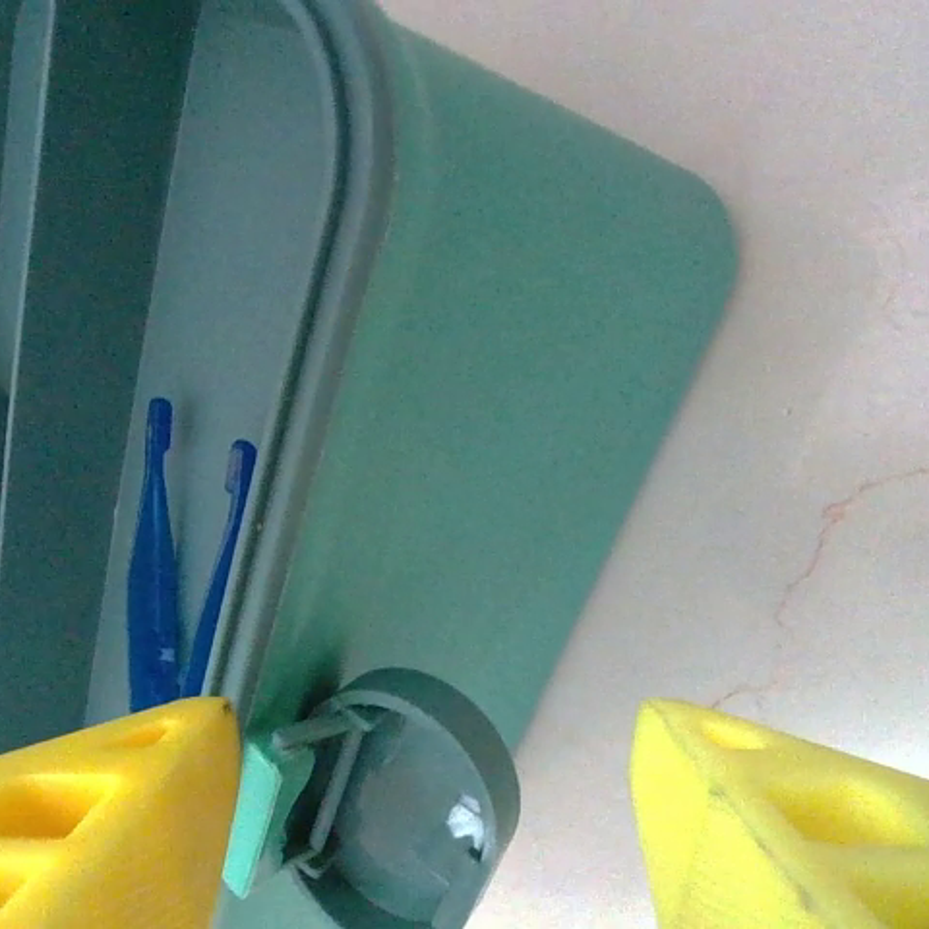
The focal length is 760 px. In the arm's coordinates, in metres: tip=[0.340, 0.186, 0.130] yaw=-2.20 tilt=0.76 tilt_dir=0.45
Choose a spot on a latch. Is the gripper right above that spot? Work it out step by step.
Latch: at (285, 804)
Where the gripper would land: (747, 557)
Offset right in the image ≈ -0.026 m
Offset up in the image ≈ -0.018 m
Image right, in the arm's axes = (cos(yaw), sin(yaw)) = (cos(-2.20), sin(-2.20)) = (-0.589, -0.808)
Image up, in the arm's axes = (-sin(yaw), cos(yaw)) = (0.808, -0.589)
Move = offset right * image right + offset up * image up = -0.026 * (-0.589, -0.808) + (-0.018) * (0.808, -0.589) = (0.001, 0.032) m
New position = tip + move = (0.340, 0.186) + (0.001, 0.032) = (0.341, 0.218) m
Length of the move = sqrt(0.001^2 + 0.032^2) = 0.032 m
Lined up (within 0.02 m)? 0.032 >= 0.02, so no
